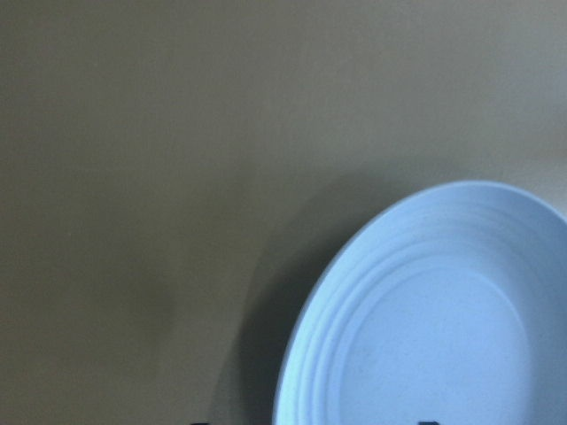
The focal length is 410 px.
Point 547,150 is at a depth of 26 cm.
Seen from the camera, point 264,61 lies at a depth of 20 cm.
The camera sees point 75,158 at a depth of 17 cm.
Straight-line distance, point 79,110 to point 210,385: 13 cm.
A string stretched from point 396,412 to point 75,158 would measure 20 cm.
